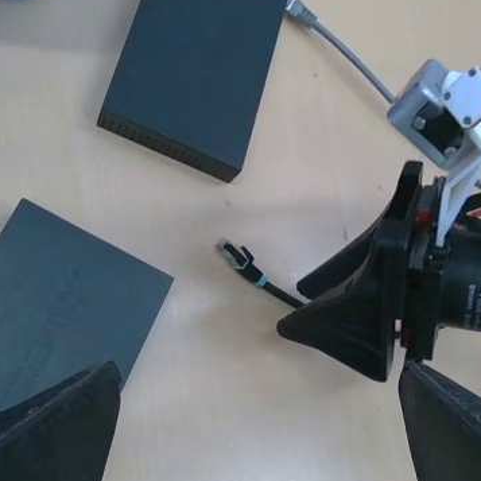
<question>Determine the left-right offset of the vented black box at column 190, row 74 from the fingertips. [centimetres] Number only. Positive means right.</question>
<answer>-5</answer>
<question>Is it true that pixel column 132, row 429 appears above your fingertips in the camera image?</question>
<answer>no</answer>
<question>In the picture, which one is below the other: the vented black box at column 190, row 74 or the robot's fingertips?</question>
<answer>the robot's fingertips</answer>
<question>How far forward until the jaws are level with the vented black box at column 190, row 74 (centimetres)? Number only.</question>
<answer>27</answer>
